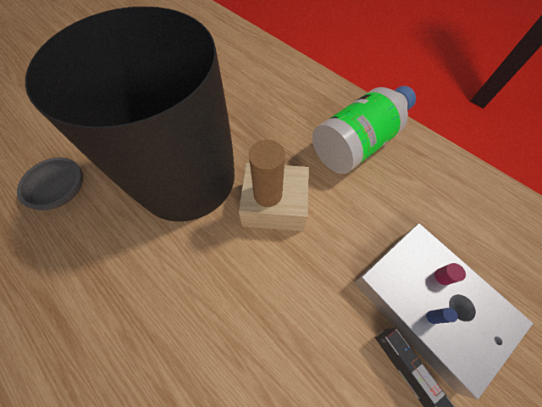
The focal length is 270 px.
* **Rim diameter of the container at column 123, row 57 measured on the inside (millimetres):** 123
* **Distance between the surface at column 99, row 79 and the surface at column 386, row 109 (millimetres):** 281
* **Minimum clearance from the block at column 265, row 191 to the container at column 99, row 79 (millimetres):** 14
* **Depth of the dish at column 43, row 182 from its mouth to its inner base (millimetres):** 11
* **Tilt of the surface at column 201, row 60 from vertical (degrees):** 0
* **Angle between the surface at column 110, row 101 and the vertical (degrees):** 2
